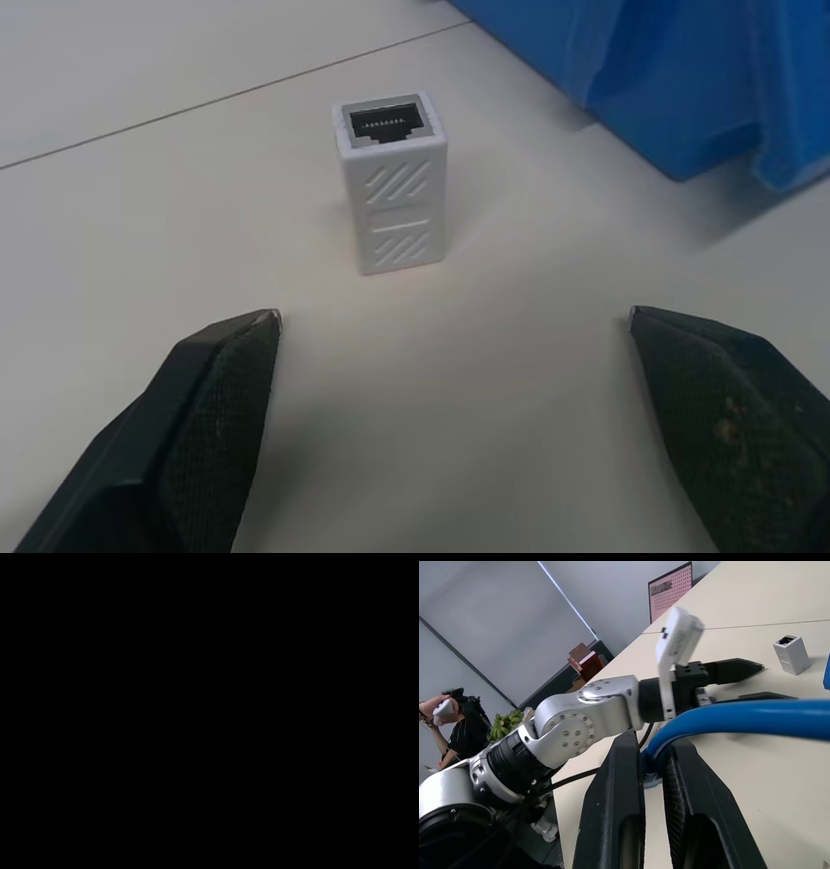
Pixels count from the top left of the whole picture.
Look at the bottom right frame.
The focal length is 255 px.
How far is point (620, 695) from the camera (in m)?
0.248
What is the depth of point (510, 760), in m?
0.245
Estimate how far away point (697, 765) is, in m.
0.072
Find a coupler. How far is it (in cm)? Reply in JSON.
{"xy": [792, 652], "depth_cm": 23.9}
